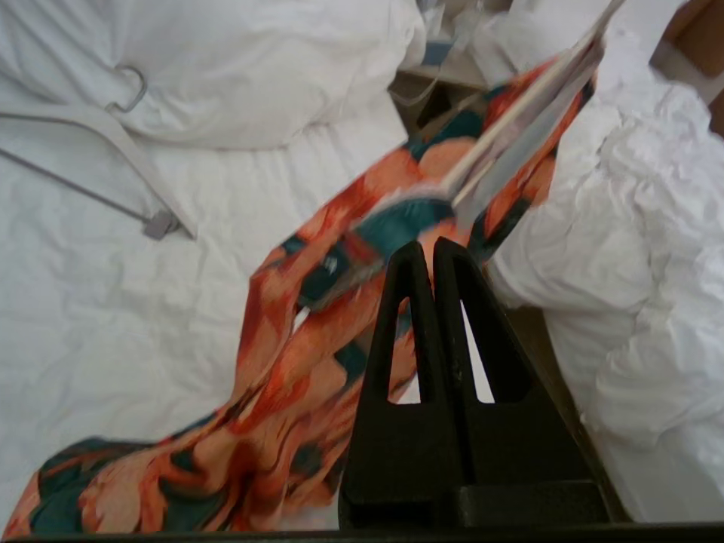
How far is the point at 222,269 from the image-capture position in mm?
819

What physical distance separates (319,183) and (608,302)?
0.74 m

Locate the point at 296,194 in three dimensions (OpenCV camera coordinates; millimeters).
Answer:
(-127, -151, 978)

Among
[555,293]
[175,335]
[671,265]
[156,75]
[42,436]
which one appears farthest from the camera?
[555,293]

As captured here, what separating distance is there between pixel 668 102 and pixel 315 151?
1.22 metres

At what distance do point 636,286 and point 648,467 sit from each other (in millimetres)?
419

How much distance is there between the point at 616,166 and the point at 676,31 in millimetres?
1291

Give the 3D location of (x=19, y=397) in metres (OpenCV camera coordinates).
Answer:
(-0.415, 0.153, 0.610)

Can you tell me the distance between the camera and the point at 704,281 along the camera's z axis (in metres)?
1.04

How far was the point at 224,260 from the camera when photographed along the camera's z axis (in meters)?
0.83

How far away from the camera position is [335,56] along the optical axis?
3.342 ft

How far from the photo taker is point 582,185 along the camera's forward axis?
1.27 m

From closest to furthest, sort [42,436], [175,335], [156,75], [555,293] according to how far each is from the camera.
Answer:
[42,436], [175,335], [156,75], [555,293]

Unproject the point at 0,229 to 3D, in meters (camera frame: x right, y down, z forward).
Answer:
(-0.523, -0.061, 0.734)

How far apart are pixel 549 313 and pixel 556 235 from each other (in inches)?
9.18

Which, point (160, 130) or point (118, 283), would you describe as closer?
point (118, 283)

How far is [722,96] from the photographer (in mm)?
2102

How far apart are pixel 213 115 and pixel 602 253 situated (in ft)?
3.09

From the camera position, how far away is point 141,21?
2.724ft

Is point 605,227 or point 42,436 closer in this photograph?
point 42,436

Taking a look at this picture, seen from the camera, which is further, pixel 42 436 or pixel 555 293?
pixel 555 293

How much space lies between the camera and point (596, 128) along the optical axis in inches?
53.63

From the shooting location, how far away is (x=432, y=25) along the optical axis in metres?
1.67
